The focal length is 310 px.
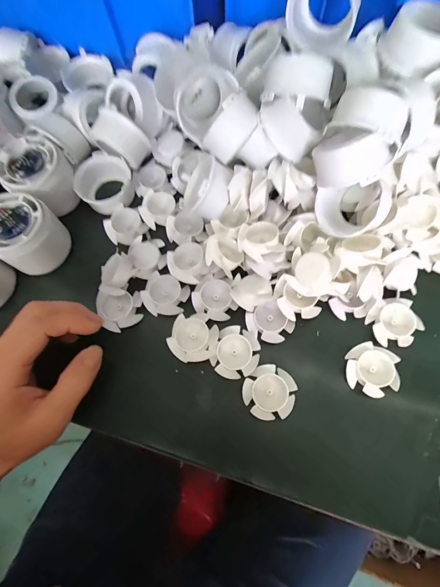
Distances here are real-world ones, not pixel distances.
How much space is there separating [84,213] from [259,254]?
0.18 meters

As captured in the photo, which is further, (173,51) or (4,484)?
(4,484)

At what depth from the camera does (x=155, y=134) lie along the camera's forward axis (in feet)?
1.00

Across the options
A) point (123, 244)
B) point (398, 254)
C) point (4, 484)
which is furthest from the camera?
point (4, 484)

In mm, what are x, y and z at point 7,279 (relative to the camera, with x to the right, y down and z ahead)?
(-186, -12, 275)

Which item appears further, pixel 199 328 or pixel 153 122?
pixel 153 122

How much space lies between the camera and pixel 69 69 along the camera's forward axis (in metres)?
0.34

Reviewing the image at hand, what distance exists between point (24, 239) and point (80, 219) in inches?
2.60

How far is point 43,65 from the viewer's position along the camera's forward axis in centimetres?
36.7

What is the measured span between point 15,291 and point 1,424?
126 millimetres

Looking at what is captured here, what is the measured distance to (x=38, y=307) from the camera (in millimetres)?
227

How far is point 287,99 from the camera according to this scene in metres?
0.23

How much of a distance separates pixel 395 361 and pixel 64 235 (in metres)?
0.30

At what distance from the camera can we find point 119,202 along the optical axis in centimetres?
29.9

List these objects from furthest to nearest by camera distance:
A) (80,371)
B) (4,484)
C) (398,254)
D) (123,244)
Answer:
(4,484) → (123,244) → (398,254) → (80,371)

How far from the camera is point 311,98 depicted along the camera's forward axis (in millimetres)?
225

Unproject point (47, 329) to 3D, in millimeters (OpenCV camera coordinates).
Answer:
(-117, 24, 212)

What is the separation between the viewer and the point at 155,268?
283mm

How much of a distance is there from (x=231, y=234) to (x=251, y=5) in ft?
0.72

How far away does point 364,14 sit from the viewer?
9.79 inches

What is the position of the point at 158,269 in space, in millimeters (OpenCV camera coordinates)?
(-56, -22, 284)

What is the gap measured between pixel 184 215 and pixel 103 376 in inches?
6.30

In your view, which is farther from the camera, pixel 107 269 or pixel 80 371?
pixel 107 269
